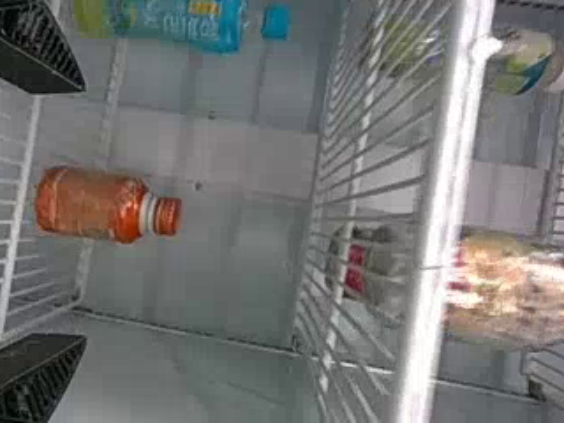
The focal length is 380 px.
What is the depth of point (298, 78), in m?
0.512
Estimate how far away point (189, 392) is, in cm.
32.8
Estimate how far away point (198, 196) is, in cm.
50.8
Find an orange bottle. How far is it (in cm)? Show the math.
Pixel: (94, 203)
Edges: (38, 196), (178, 216)
Size in pixels = √((178 - 38)² + (216 - 196)²) = 141 px
Real size ≈ 12.6 cm
Depth = focal length × real size / size in pixels = 380 × 12.6 / 141 = 34.0 cm
